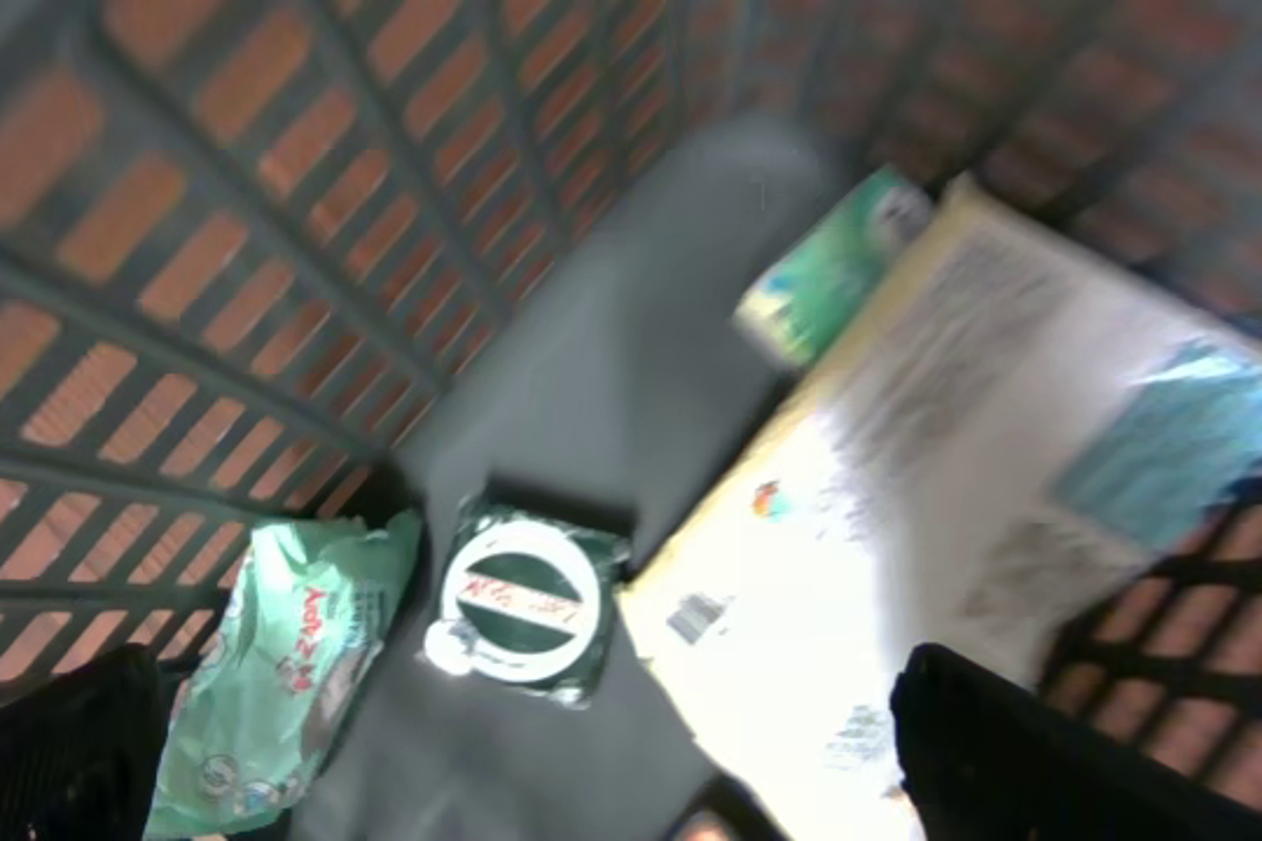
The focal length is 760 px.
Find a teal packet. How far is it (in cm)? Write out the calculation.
Pixel: (805, 300)
Edge pixels: (762, 344), (917, 188)
Size in pixels = sqrt((917 - 762)^2 + (344 - 188)^2) = 220 px
True size ≈ 8.3 cm
Distance from the camera = focal length * true size / size in pixels = 760 * 8.3 / 220 = 28.7 cm
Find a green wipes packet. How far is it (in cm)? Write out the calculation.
Pixel: (326, 571)
Edge pixels: (214, 645), (346, 705)
Size in pixels = sqrt((346 - 214)^2 + (705 - 645)^2) = 145 px
True size ≈ 5.0 cm
Distance from the camera = focal length * true size / size in pixels = 760 * 5.0 / 145 = 26.2 cm
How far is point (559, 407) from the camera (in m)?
0.309
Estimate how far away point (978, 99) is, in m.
0.244
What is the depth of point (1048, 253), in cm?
23.4
